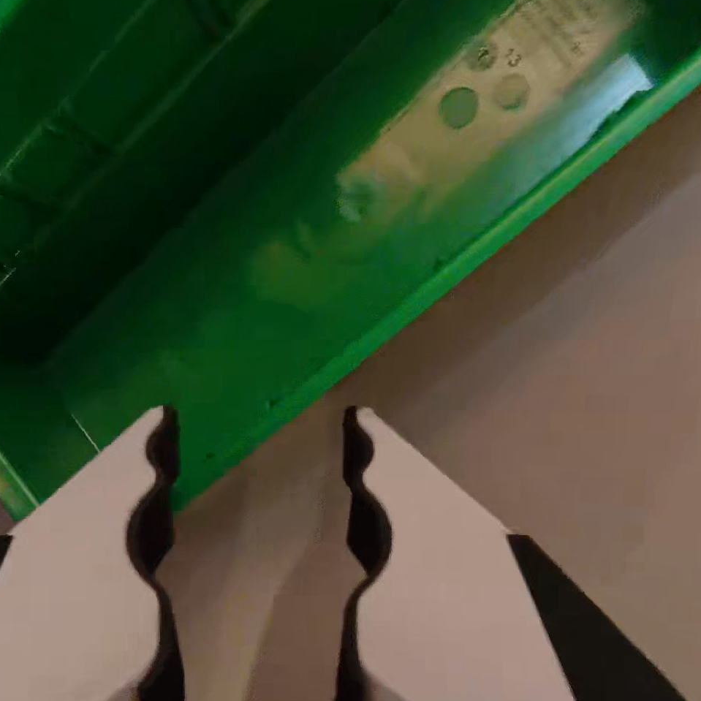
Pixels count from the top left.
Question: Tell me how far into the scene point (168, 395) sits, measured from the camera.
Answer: About 0.221 m from the camera.

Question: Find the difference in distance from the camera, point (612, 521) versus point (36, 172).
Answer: Something like 0.044 m.

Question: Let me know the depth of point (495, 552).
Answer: Depth: 0.089 m.

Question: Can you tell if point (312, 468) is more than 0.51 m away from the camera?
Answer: no

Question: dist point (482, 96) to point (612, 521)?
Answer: About 0.145 m, straight-line.

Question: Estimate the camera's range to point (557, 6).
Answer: Its depth is about 0.217 m.

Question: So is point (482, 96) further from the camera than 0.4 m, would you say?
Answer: no

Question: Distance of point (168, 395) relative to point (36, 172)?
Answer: My estimate is 0.090 m.

